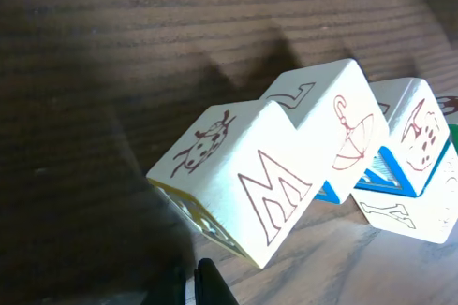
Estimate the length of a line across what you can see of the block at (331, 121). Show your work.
Actual span ≈ 3.7 cm
Edge pixels: (303, 68), (360, 173)
Span in pixels = √((360 - 303)² + (173 - 68)²) = 119 px
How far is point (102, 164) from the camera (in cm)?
8.3
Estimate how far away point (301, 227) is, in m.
0.125
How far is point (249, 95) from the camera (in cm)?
10.5
